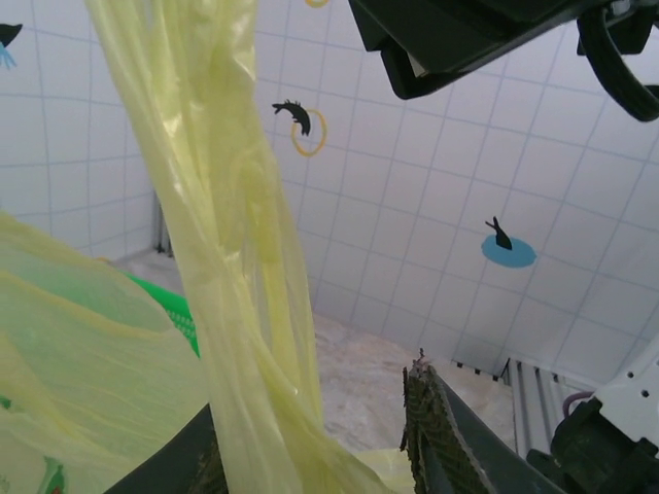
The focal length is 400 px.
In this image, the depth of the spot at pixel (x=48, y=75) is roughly 573 mm.
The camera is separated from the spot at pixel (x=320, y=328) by 674 mm.
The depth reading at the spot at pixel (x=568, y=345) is 660 mm.
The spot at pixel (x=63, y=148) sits 624 mm from the camera.
